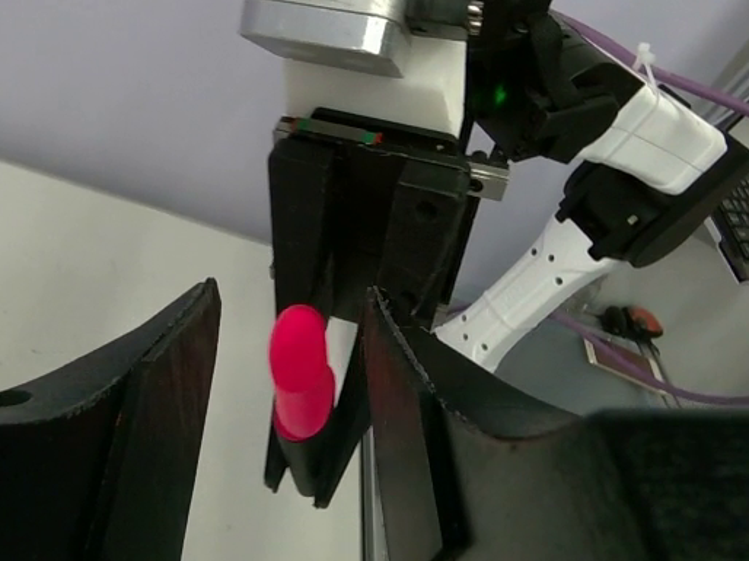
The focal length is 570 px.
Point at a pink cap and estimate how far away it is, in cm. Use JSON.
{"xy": [303, 376], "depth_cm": 15.3}
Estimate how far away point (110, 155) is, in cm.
82.1
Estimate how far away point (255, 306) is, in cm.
76.3
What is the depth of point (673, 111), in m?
0.36
